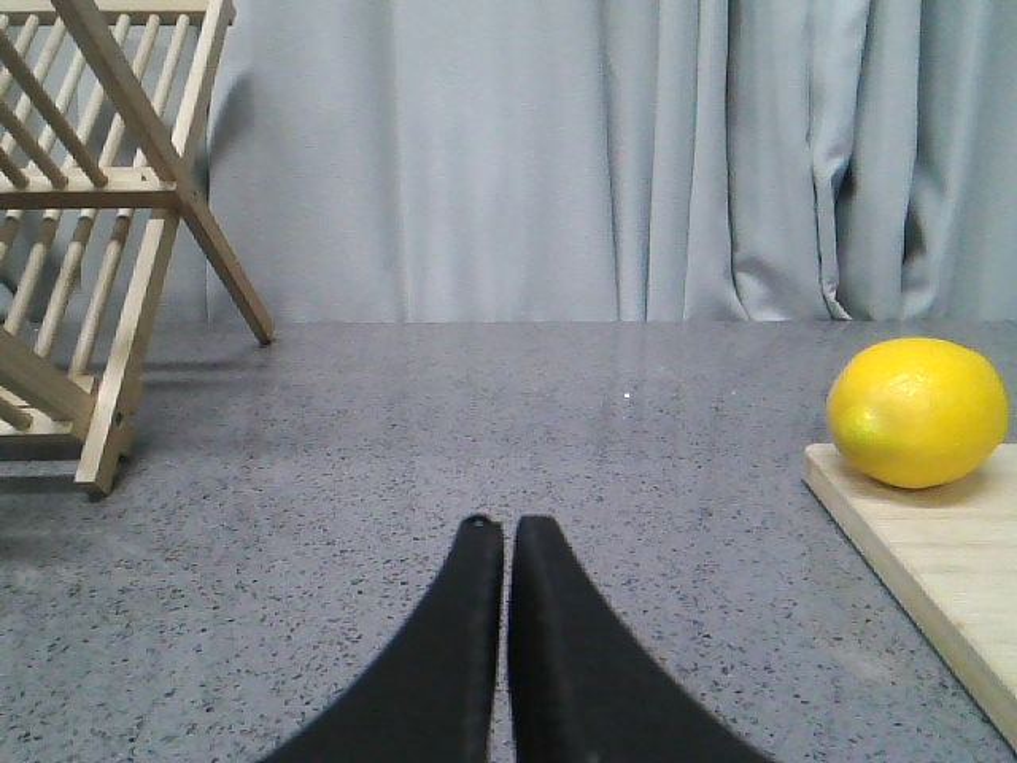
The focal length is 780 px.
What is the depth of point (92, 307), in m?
0.447
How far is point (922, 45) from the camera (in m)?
0.646
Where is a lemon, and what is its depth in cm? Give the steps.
Position in the image: (916, 406)
Edges: (917, 337), (917, 487)
Apparent size = 487 - 337 = 150 px
Actual size: about 6.6 cm
Depth = focal length * actual size / apparent size = 780 * 6.6 / 150 = 34.3 cm
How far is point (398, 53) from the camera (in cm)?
66.4
